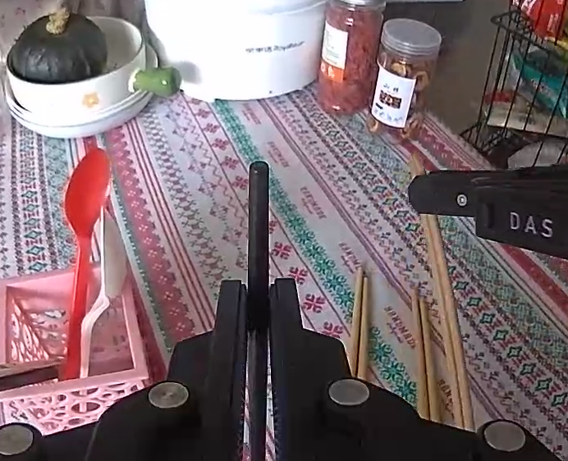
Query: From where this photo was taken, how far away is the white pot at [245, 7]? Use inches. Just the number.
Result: 18.1
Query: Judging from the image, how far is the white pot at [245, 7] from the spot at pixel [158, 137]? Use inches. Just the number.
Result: 6.4
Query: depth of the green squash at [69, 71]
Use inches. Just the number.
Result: 17.6
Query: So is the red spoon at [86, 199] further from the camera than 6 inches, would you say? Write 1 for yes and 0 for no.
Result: 1
